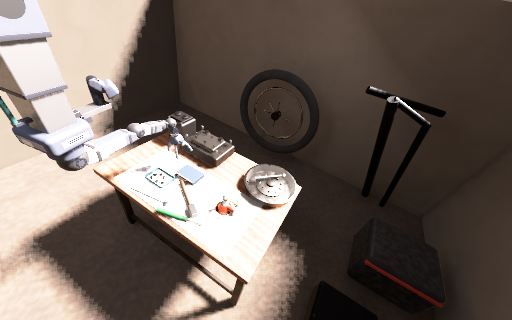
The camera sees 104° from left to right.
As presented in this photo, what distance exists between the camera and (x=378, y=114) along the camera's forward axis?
2.469m

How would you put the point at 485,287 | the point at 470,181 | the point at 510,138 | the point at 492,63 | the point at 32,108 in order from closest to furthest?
the point at 32,108 → the point at 485,287 → the point at 492,63 → the point at 510,138 → the point at 470,181

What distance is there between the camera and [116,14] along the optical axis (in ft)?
8.385

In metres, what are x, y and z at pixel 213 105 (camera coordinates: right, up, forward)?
(-0.794, 1.018, 3.752)

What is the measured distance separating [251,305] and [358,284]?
3.592 ft

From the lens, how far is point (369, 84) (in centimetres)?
236.1

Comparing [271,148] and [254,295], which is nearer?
[254,295]

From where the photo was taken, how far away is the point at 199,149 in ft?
5.708

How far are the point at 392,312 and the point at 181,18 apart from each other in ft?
15.030

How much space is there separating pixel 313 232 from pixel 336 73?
194.6 cm

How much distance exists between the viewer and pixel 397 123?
2.416 meters

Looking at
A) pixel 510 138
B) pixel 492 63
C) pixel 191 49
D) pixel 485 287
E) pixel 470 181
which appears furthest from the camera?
pixel 191 49

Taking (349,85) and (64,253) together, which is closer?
(64,253)

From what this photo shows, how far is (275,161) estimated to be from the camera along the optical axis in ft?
10.591

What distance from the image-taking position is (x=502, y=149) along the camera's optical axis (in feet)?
6.776

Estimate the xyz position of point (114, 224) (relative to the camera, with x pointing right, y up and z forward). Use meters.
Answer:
(-1.427, -0.650, 2.026)

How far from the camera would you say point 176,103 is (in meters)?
4.083

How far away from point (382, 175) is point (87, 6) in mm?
4218

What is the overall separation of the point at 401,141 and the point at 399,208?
1.057 m

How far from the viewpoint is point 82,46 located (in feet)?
7.897

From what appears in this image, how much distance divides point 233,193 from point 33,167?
257.8 centimetres

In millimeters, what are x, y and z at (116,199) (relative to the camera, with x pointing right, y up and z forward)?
(-1554, -440, 2238)

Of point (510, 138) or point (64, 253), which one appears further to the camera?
point (510, 138)
